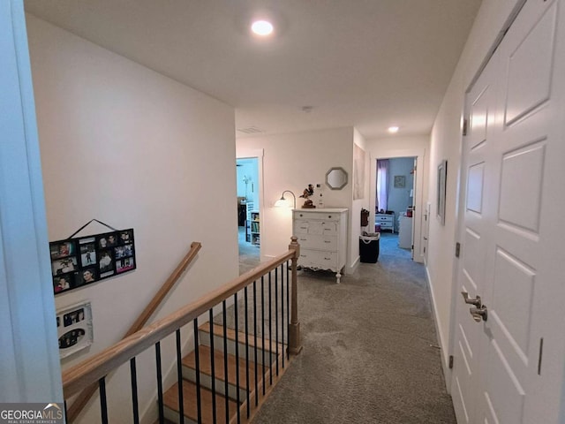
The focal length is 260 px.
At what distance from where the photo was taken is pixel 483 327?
120cm

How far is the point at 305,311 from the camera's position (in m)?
3.10

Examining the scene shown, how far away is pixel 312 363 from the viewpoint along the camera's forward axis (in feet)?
7.18

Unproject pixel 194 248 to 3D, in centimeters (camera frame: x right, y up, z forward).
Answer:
(-86, -36, 258)

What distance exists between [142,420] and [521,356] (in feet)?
9.01

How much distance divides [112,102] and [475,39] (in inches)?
92.6

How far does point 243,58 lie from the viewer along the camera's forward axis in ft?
6.45

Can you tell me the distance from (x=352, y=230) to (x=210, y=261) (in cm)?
249

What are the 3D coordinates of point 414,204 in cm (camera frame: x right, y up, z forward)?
(258, 15, 514)

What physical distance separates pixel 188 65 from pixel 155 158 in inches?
31.1

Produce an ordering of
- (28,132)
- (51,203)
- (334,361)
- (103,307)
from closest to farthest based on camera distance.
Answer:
(28,132) < (51,203) < (103,307) < (334,361)

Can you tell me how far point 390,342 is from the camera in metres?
2.47

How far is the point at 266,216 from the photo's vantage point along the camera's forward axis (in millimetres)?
4961

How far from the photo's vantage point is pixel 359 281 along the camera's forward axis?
403cm

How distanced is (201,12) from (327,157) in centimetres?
313

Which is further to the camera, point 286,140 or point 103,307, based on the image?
point 286,140

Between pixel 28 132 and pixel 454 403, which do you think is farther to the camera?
pixel 454 403

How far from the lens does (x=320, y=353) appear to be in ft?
7.57

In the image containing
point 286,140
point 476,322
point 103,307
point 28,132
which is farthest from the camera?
point 286,140

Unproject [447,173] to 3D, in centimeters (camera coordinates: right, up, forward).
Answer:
(145, 34, 232)

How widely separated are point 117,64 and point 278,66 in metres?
1.18

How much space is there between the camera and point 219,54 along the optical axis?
6.26 ft

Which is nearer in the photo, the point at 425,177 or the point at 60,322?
the point at 60,322
